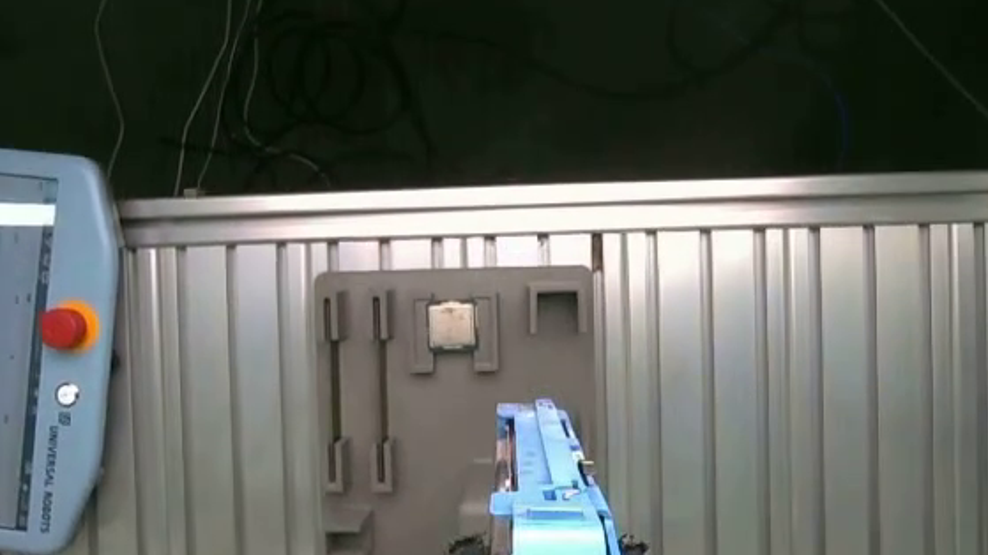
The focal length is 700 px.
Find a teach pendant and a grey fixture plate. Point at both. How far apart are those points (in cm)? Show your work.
Teach pendant: pixel (0, 363), depth ≈ 51.0 cm
Grey fixture plate: pixel (393, 398), depth ≈ 52.1 cm
Difference in the image plane ≈ 29.0 cm
Depth difference = 52.1 - 51.0 = 1.1 cm
Total distance = sqrt(difference in the image plane^2 + depth difference^2) = sqrt(29.0^2 + 1.1^2) = 29.0 cm
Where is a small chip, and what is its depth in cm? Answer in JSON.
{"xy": [451, 326], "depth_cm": 50.6}
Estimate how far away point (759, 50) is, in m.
1.317
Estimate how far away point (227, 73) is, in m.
1.392
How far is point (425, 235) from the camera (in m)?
0.526
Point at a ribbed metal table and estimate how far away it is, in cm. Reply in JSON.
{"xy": [813, 398], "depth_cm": 51.3}
